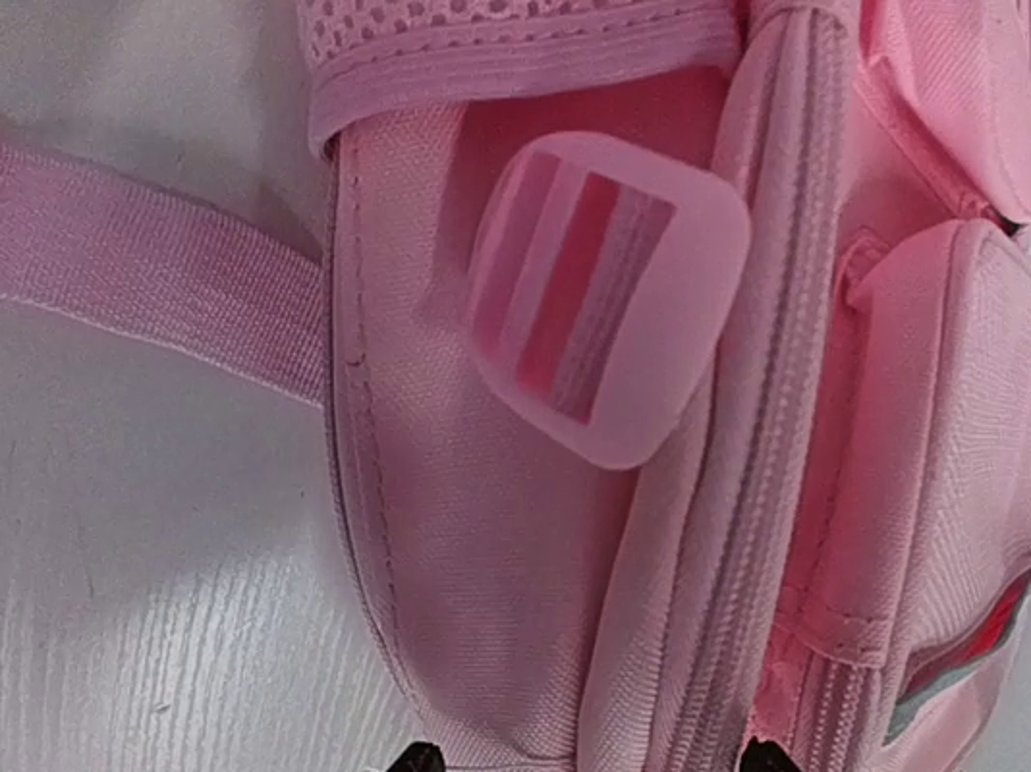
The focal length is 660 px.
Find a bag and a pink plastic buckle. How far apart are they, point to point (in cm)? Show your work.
Bag: at (705, 278), depth ~ 6.9 cm
Pink plastic buckle: at (593, 365), depth ~ 7.4 cm
Offset in the image plane ~ 1.5 cm
Depth offset = 7.4 - 6.9 = 0.5 cm
Distance = sqrt(offset in the image plane**2 + depth offset**2) = sqrt(1.5**2 + 0.5**2) = 1.6 cm
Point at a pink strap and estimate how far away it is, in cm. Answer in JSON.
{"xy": [130, 259], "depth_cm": 9.4}
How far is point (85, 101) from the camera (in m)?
0.080
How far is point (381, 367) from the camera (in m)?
0.090
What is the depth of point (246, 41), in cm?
9.6
